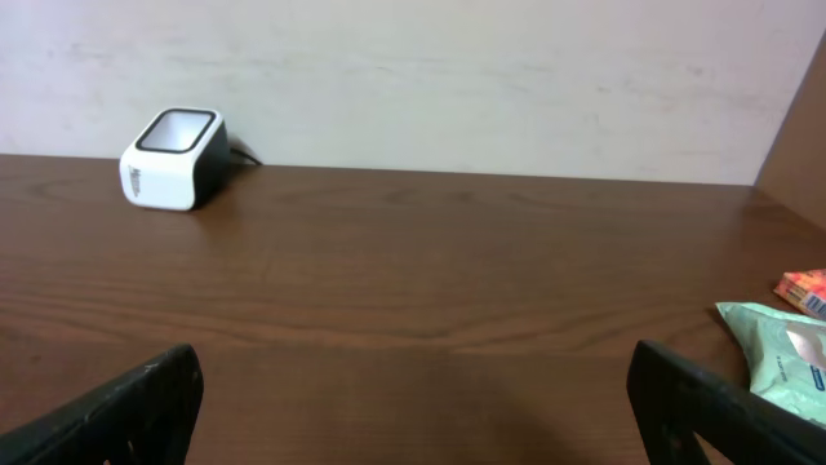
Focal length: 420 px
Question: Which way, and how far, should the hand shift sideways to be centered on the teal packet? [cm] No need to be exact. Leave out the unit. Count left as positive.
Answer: -28

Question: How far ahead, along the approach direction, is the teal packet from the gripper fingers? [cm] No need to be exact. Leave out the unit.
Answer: 18

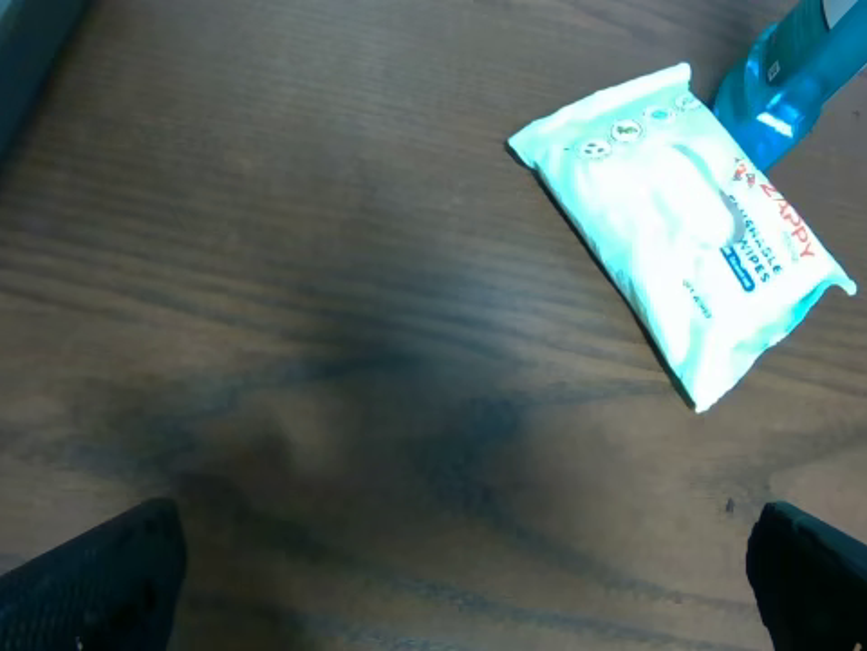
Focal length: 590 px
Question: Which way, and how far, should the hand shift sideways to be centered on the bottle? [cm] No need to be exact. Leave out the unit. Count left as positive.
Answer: -13

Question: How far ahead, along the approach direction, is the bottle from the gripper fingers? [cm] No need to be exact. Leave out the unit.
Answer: 17

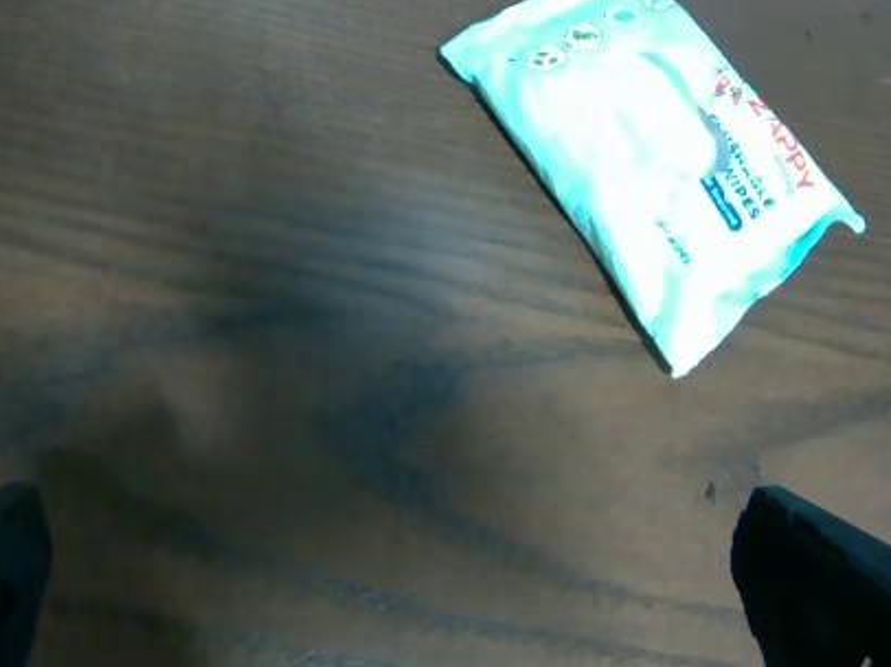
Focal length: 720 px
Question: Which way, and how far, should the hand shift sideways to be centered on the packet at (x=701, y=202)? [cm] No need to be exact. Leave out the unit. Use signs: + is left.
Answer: -9

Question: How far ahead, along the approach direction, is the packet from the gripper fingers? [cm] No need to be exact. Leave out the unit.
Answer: 12

